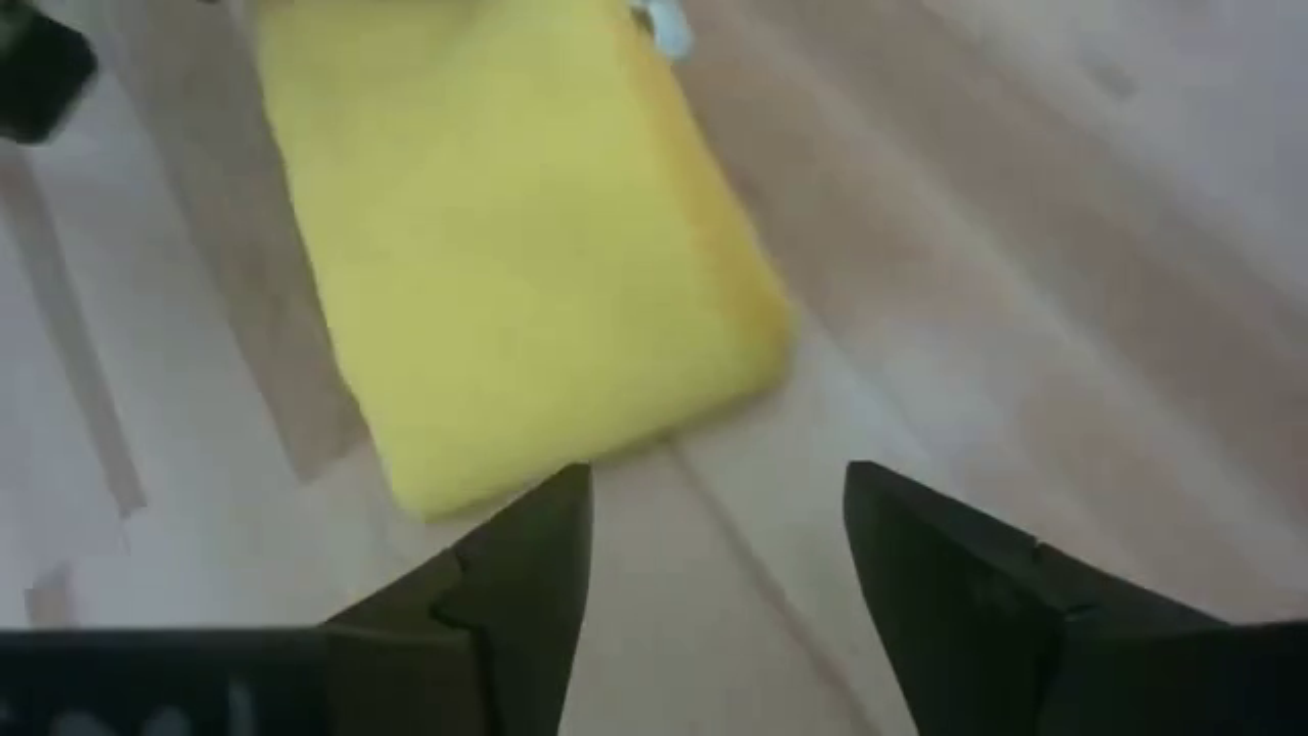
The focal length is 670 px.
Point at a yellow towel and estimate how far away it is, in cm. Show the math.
Position in the image: (552, 289)
Endpoints: (316, 271), (695, 129)
Size in pixels = sqrt((695 - 316)^2 + (271 - 129)^2) = 405 px
Actual size: about 9.7 cm
Distance from the camera = focal length * actual size / size in pixels = 670 * 9.7 / 405 = 16.0 cm
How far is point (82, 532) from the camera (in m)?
0.19
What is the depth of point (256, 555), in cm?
17.5
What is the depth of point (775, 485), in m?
0.15
